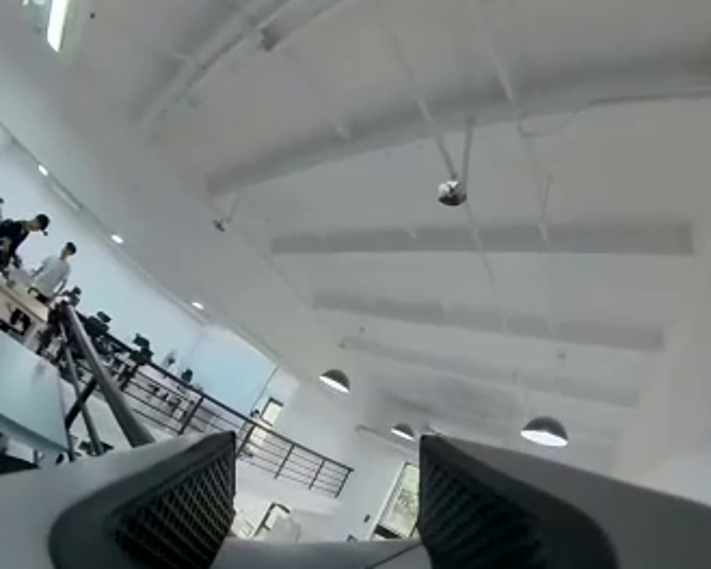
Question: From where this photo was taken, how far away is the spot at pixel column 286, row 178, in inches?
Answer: Close to 171in.

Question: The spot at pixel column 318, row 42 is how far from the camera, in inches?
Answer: Around 98in.

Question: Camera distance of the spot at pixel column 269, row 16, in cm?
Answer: About 224cm.

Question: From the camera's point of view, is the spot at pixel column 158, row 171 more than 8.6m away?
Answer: no

